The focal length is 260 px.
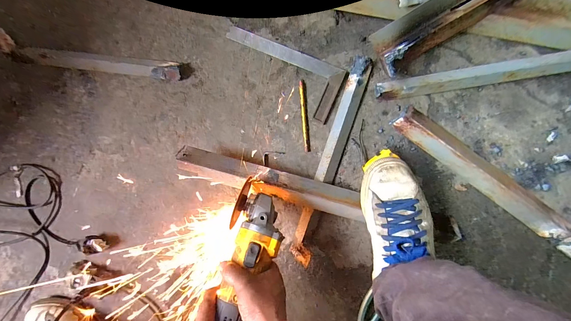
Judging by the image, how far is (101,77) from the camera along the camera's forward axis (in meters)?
0.543

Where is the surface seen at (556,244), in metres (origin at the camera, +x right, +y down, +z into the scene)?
(0.510, 0.159, 0.483)

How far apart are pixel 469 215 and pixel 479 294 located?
37.8 cm

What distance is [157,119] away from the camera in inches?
20.95

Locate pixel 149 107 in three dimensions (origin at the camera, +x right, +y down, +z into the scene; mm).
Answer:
(-282, -111, 533)

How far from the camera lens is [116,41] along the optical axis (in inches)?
21.31

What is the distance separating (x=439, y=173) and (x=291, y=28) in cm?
40.8

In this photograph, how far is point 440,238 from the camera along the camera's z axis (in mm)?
503

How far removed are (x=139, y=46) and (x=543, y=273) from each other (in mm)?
923

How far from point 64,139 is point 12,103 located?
153mm

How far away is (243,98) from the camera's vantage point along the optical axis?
1.705ft

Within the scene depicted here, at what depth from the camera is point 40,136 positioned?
1.883 ft

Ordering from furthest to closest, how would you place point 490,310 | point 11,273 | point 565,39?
point 11,273
point 565,39
point 490,310

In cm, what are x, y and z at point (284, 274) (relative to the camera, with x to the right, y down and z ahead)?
(-0.3, 23.7, 53.4)

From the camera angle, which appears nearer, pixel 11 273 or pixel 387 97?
pixel 387 97

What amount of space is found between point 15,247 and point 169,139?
18.02 inches

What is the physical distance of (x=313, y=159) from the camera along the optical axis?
1.704 ft

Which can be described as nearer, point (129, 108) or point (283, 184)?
point (283, 184)

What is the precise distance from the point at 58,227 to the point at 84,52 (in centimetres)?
38.9

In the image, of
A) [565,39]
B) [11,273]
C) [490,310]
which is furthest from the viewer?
[11,273]

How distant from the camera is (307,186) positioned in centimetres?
48.4

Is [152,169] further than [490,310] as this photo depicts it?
Yes

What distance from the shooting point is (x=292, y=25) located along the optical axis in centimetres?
51.6
